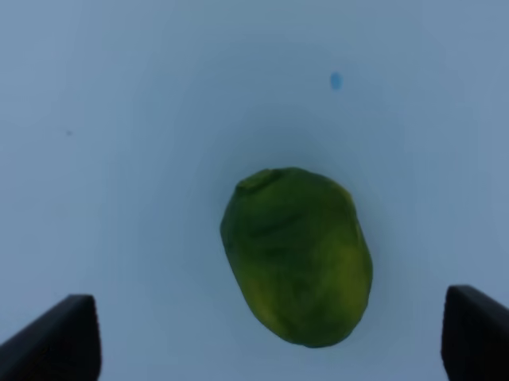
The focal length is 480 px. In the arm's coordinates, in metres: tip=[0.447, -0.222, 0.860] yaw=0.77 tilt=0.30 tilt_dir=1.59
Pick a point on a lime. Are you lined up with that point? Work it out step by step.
Lime: pixel (296, 257)
Where the gripper would land: (207, 208)
Offset right in the image ≈ 0.028 m
Offset up in the image ≈ -0.009 m
Image right, in the arm's axes = (cos(yaw), sin(yaw)) = (cos(0.77), sin(0.77)) = (0.718, 0.696)
Image up, in the arm's axes = (-sin(yaw), cos(yaw)) = (-0.696, 0.718)
Move = offset right · image right + offset up · image up = 0.028 · (0.718, 0.696) + (-0.009) · (-0.696, 0.718) = (0.026, 0.013) m
New position = tip + move = (0.447, -0.222) + (0.026, 0.013) = (0.473, -0.209) m
Distance to move = √(0.026² + 0.013²) = 0.029 m
Lined up (within 0.02 m)? 0.029 ≥ 0.02, so no
